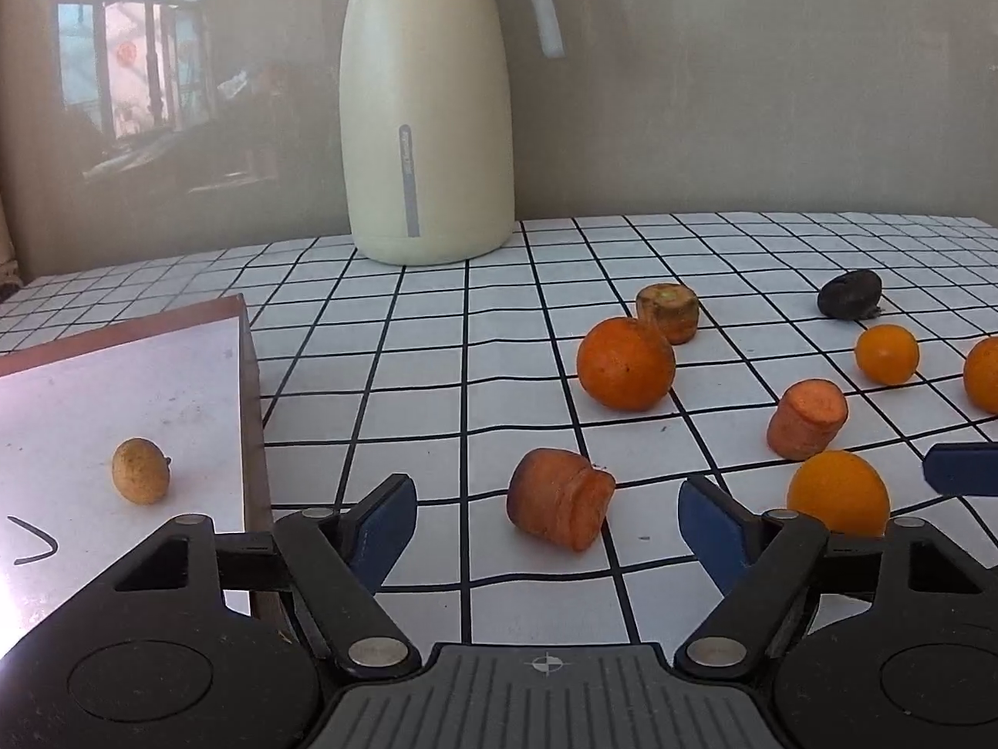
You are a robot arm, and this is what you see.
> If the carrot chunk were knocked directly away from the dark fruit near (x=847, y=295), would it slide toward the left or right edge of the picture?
Left.
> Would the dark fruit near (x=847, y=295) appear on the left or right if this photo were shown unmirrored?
Right.
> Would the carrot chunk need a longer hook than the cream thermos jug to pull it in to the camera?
No.
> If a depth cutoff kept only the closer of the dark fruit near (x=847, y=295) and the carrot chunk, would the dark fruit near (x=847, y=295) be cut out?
Yes.
